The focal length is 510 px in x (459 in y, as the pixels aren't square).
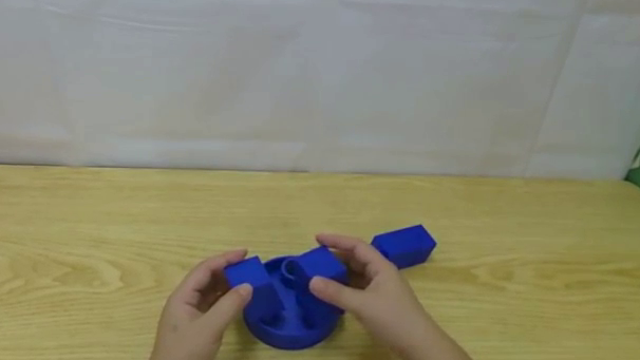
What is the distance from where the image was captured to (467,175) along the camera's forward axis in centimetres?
75.3

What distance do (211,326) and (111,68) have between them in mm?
352

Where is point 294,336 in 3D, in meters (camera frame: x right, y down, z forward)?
(-0.025, 0.163, 0.520)

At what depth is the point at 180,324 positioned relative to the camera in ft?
1.436

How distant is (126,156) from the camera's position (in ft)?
2.233

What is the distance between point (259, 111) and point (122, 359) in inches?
13.16

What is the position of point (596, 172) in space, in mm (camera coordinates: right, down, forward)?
(404, -13, 766)

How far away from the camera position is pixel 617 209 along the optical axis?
0.714 meters

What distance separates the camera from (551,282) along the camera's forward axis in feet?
2.035

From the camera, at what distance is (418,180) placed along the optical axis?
73.8cm

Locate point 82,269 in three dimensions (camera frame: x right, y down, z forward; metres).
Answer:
(-0.256, 0.105, 0.568)

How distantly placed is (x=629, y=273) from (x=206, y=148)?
21.41 inches

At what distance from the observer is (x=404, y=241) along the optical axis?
0.603m

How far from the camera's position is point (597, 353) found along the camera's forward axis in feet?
1.812

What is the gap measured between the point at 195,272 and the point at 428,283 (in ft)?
0.888

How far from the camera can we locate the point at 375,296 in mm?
469

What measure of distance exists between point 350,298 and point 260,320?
0.109 m
